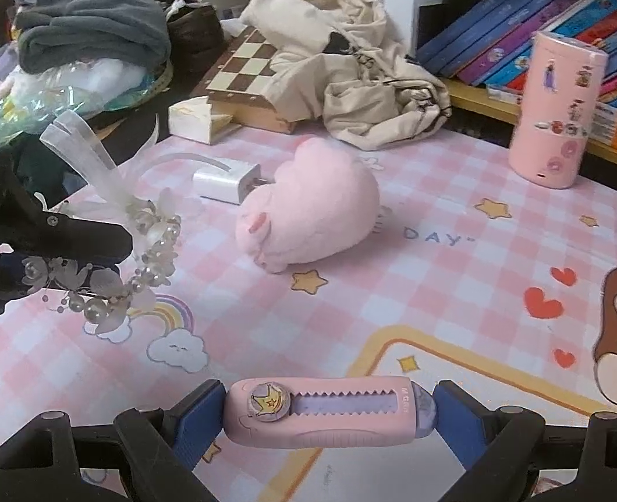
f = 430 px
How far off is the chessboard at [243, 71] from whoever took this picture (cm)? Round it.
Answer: It's about 53 cm away.
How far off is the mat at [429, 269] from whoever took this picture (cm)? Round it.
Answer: It's about 33 cm away.
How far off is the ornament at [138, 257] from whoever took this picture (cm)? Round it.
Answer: It's about 19 cm away.
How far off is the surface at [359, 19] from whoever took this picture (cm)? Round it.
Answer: It's about 50 cm away.
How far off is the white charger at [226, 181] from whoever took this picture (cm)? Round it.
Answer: It's about 39 cm away.
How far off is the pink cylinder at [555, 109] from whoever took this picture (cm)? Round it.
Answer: It's about 38 cm away.
